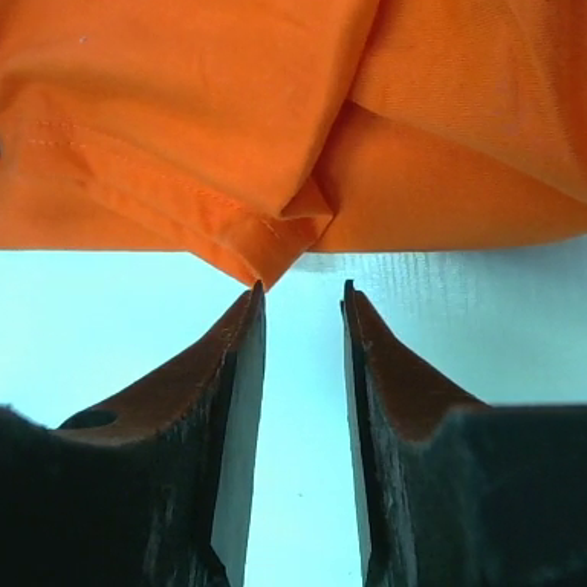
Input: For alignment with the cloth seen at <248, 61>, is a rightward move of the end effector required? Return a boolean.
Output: False
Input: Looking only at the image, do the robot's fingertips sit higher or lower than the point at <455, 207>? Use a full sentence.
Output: The robot's fingertips are lower in the image.
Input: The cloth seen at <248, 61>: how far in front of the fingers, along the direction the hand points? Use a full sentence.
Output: Looking down the gripper's axis, the fingertips are behind the cloth seen at <248, 61> by 2.0in.
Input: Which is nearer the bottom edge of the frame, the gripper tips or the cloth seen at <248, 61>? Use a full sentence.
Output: The gripper tips are nearer the bottom of the frame than the cloth seen at <248, 61>.
